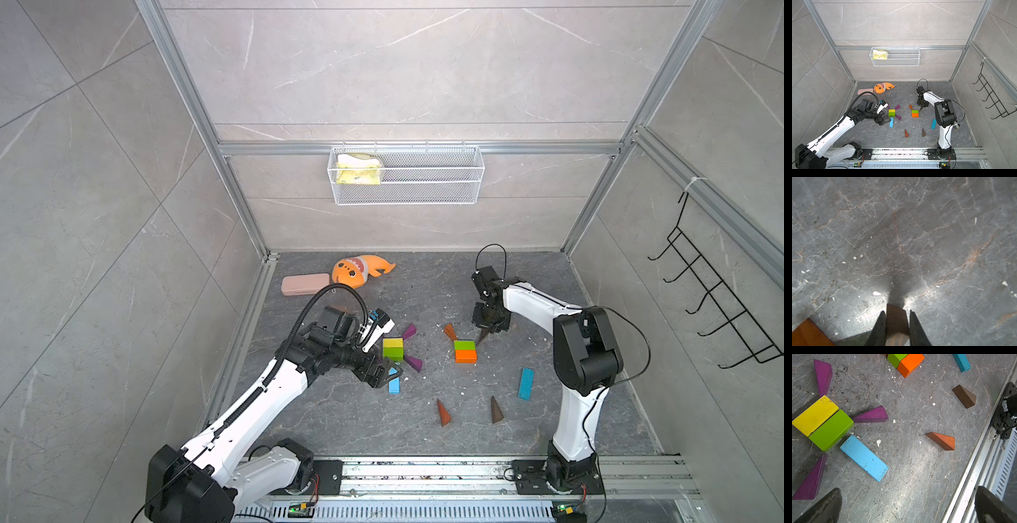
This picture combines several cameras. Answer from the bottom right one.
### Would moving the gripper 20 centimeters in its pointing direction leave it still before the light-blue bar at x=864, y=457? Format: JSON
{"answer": false}

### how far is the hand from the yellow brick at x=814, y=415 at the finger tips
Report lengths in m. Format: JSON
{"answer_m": 0.188}

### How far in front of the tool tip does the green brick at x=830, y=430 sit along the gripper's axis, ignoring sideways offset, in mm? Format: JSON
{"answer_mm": 117}

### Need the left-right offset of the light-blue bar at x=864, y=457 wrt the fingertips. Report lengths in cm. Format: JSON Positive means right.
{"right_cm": -7.5}

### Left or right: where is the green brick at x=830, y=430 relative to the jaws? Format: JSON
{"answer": "left"}

